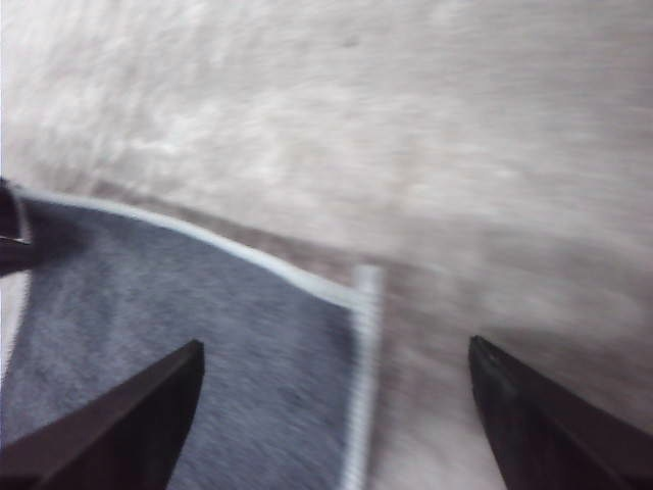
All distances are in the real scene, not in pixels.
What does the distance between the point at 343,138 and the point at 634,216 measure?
97mm

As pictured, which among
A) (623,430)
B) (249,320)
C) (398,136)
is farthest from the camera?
(249,320)

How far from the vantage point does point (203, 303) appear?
19.6cm

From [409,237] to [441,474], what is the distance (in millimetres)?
68

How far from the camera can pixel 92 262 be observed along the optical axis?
0.850 ft

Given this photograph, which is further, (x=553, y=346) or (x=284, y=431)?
(x=284, y=431)

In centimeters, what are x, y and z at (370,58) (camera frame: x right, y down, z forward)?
(1.3, -6.9, 17.2)

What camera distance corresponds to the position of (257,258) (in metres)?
0.18

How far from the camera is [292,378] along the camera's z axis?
161 millimetres

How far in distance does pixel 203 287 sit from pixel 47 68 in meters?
0.29

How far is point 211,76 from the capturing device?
231 mm

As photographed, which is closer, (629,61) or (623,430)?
(623,430)

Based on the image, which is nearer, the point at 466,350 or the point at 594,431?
the point at 594,431

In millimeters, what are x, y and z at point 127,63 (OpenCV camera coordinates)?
(-129, -112, 288)

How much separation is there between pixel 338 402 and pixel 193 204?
11.8 cm

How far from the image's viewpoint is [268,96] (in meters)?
0.20

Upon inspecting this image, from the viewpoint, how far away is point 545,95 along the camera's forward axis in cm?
13.1

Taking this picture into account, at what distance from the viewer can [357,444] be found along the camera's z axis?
14.1cm

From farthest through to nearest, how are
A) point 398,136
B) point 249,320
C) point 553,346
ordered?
point 249,320
point 398,136
point 553,346

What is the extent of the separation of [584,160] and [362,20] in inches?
4.00

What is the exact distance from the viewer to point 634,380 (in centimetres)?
10.5

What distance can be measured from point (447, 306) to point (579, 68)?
75mm

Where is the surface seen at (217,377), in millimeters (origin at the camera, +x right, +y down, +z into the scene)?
(-46, 52, 182)
